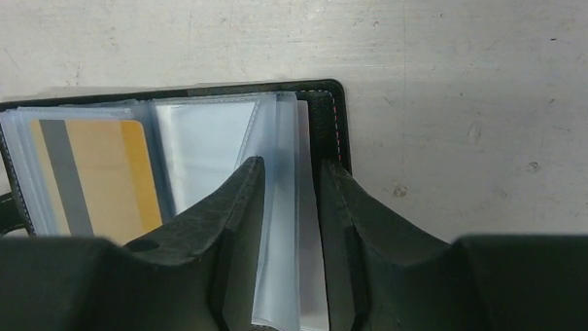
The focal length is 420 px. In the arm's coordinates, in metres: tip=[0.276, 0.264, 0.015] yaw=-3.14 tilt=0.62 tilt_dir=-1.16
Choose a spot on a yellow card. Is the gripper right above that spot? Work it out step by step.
Yellow card: pixel (89, 175)
Spot straight below the gripper: (293, 164)
Offset right in the picture ≈ -0.083 m
Offset up in the picture ≈ -0.012 m
Picture right, in the arm's axes = (cos(yaw), sin(yaw)) = (cos(-3.14), sin(-3.14)) = (-1.000, -0.002)
Picture up, in the arm's axes = (-sin(yaw), cos(yaw)) = (0.002, -1.000)
Move = offset right × picture right + offset up × picture up = -0.083 × (-1.000, -0.002) + (-0.012) × (0.002, -1.000) = (0.083, 0.012) m
New position = tip + move = (0.276, 0.264) + (0.083, 0.012) = (0.359, 0.276) m
Length of the move = √(0.083² + 0.012²) = 0.084 m
Lined up (within 0.02 m)? 0.084 ≥ 0.02, so no
